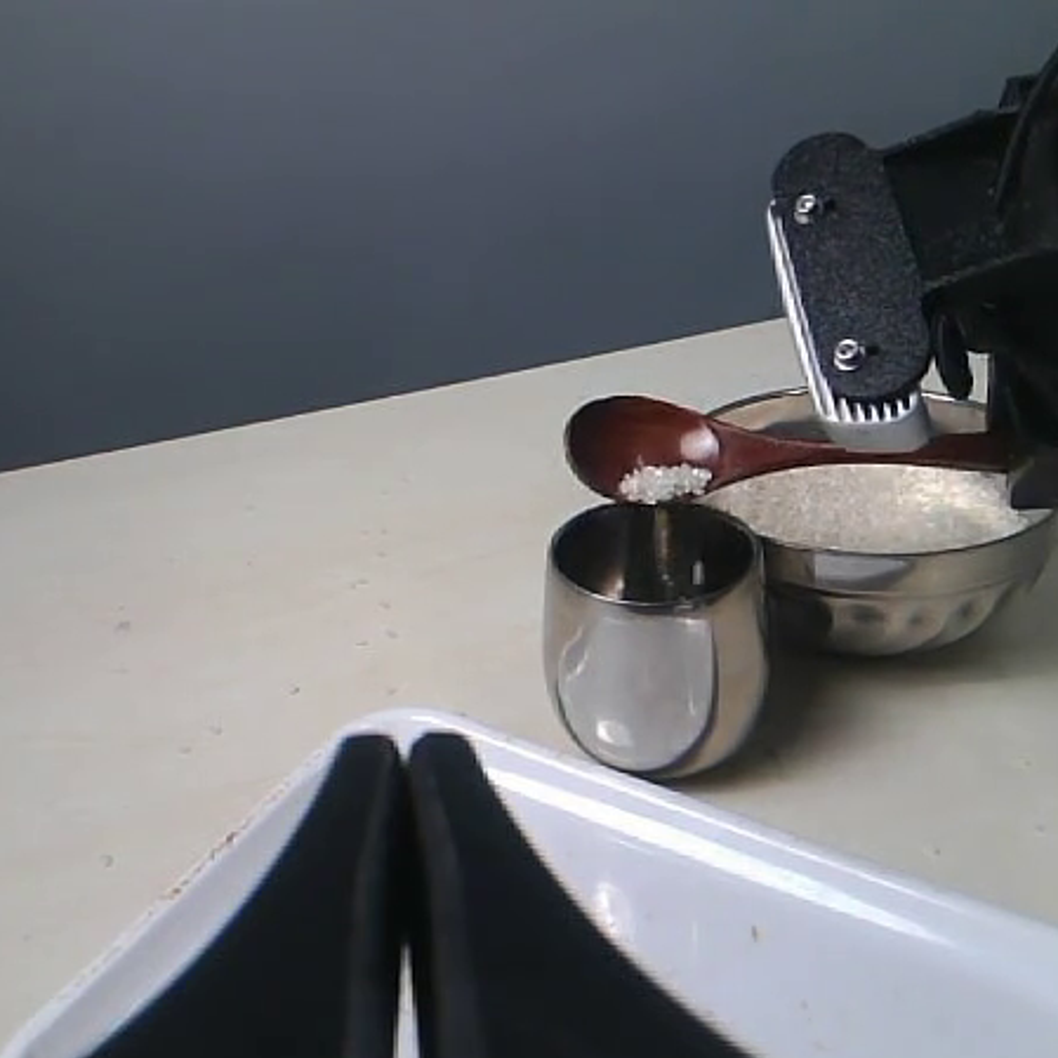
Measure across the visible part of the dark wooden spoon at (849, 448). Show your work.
Real span ≈ 14.7 cm
Edge pixels: (566, 448), (1007, 448)
Span in the image = 1007 - 566 = 441 px
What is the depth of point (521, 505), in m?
0.593
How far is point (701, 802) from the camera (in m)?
0.395
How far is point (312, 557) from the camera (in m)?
0.573
